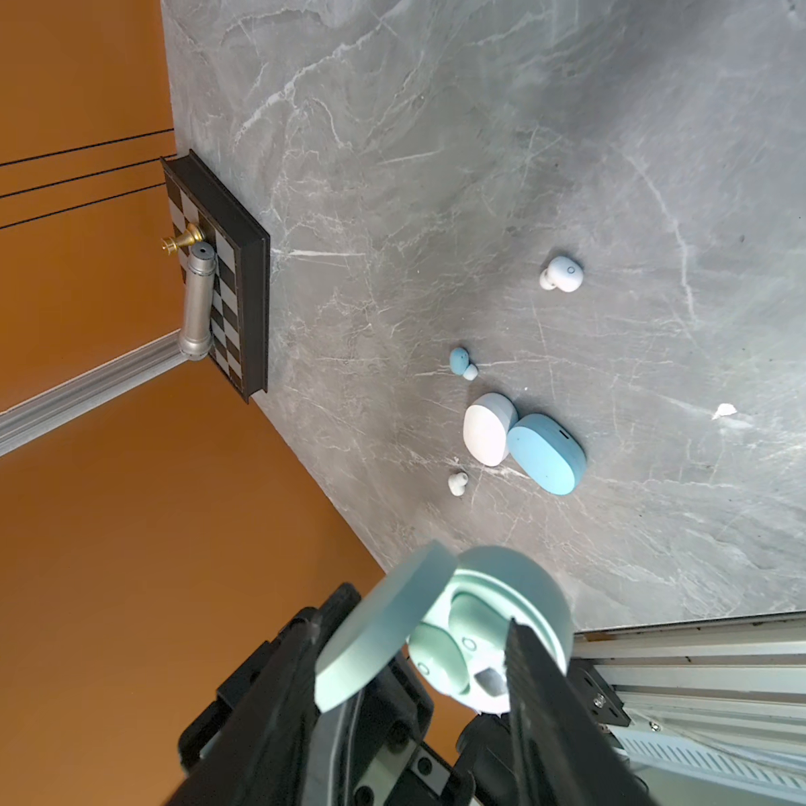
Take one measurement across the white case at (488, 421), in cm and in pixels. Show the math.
Real size ≈ 6.0 cm
Edges: (480, 462), (495, 393)
Size in the image = √((495 − 480)² + (462 − 393)²) = 71 px
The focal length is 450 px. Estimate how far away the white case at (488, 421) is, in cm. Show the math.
Distance from the camera = focal length × real size ÷ size in the image = 450 × 6.0 ÷ 71 = 38.0 cm
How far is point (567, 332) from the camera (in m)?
0.29
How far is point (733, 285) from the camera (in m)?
0.22
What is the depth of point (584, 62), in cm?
21.7
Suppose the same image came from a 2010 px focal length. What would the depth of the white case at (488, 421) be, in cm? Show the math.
Distance from the camera = focal length × real size ÷ size in the image = 2010 × 6.0 ÷ 71 = 169.9 cm
